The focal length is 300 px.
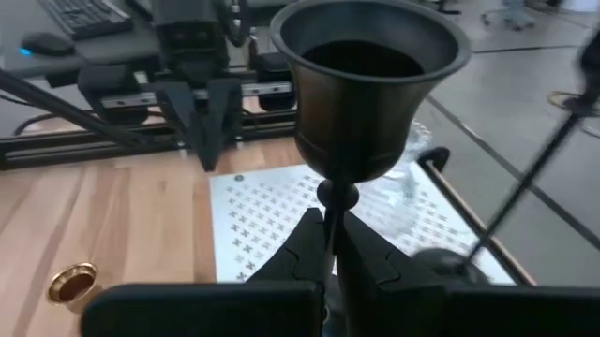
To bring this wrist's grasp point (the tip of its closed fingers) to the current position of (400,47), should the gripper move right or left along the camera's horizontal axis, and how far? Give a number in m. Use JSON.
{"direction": "right", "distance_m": 0.018}

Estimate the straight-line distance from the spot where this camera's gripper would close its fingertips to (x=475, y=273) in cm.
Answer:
19.4

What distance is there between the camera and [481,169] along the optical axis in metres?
2.10

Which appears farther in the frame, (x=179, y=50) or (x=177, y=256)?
(x=177, y=256)

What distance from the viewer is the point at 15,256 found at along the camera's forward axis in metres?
0.41

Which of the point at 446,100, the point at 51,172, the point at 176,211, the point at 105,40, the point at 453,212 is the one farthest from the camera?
the point at 446,100

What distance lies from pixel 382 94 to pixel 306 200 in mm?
240

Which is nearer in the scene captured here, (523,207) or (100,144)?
(100,144)

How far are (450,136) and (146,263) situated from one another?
8.062 feet

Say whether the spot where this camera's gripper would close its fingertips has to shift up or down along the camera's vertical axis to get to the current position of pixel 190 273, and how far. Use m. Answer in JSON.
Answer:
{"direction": "down", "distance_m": 0.120}

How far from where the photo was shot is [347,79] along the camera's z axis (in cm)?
6.3

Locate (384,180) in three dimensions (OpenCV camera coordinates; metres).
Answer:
(0.077, 0.008, 0.279)

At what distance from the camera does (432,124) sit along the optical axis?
2.52 metres

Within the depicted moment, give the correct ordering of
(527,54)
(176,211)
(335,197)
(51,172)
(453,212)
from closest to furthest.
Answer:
1. (335,197)
2. (453,212)
3. (176,211)
4. (51,172)
5. (527,54)

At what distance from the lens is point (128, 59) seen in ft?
2.62

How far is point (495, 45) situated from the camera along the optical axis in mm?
3945

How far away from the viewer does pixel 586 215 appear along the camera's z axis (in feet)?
6.22

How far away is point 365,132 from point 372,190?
223 millimetres

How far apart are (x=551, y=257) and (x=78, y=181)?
213.3 centimetres

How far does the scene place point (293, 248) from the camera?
2.86 inches

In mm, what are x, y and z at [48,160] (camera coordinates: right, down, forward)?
(-465, -20, 552)

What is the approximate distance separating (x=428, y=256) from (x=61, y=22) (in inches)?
42.29

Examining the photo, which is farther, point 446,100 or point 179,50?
point 446,100

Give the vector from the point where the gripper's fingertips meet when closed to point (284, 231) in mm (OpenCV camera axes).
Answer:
(-25, 36, 162)

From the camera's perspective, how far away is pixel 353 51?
0.09m

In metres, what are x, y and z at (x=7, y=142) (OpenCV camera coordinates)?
(-0.540, -0.052, 0.552)

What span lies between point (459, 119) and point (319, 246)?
2900 millimetres
